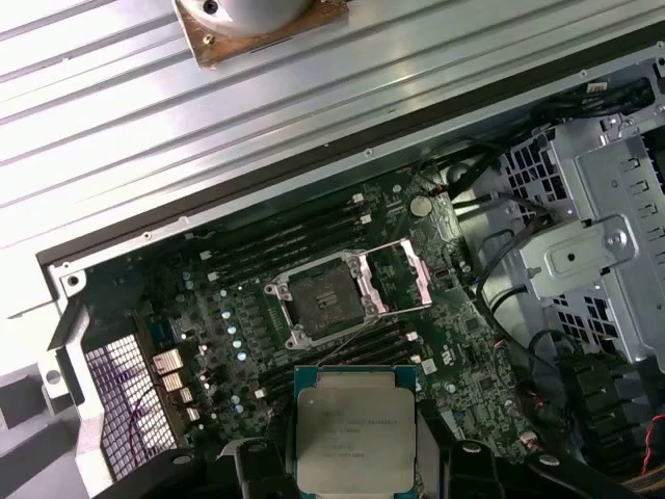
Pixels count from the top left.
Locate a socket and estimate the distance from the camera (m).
(329, 299), 0.387m

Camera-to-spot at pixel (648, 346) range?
0.309m or so.

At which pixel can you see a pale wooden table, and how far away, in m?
I can't answer that: there isn't a pale wooden table in the photo.

